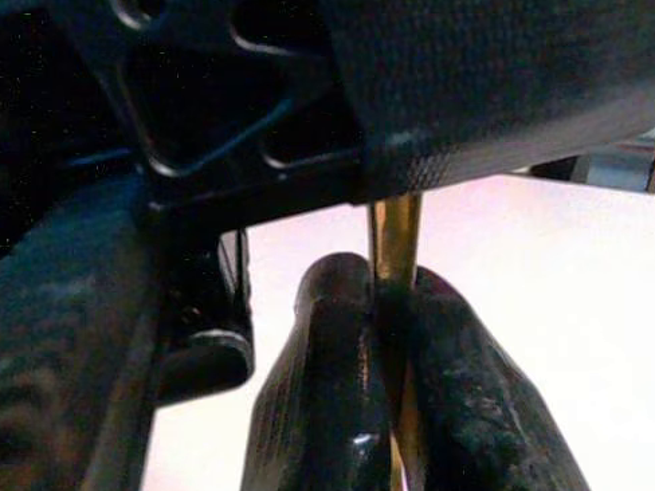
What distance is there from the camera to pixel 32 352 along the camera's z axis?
4.9cm

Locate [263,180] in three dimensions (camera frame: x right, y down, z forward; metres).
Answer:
(-0.007, -0.007, 0.060)

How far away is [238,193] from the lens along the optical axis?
2.40 inches

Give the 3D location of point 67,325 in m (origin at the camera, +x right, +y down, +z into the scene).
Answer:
(-0.024, 0.007, 0.051)

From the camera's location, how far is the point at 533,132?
0.060 metres

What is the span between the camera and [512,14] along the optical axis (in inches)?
2.17

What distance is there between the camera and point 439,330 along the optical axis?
0.070 meters

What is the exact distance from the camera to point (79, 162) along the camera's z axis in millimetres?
63

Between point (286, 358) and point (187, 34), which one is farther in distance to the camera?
point (286, 358)

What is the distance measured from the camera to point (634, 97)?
0.061 metres

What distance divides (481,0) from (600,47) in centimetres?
1.4

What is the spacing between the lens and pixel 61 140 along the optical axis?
0.062 metres

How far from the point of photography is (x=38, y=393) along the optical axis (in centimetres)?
4.6

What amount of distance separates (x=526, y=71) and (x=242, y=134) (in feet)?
0.102

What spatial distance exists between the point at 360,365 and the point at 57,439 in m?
0.034

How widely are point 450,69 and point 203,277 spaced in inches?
1.55

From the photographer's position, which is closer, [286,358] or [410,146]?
[410,146]

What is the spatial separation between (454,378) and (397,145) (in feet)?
0.091

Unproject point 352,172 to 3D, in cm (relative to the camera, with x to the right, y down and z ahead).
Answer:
(0.3, -0.8, 5.9)
